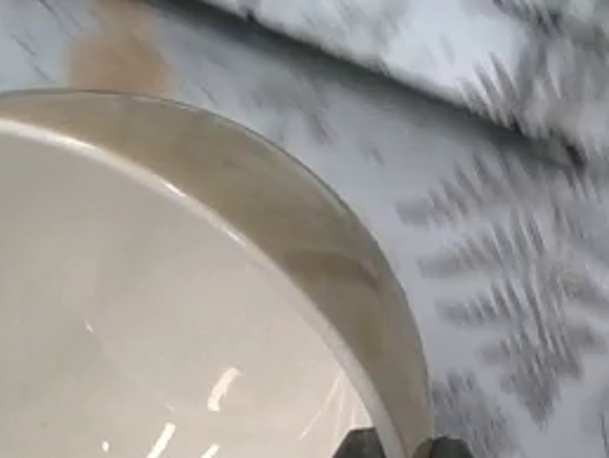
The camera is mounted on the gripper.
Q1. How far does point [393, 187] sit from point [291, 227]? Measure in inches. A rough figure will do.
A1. 8

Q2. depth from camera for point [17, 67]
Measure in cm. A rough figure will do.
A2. 36

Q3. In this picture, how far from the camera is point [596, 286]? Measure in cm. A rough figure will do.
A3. 30

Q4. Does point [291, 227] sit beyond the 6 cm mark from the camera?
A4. Yes

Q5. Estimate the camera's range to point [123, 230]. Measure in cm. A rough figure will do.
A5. 17

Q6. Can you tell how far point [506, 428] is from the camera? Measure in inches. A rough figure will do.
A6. 13

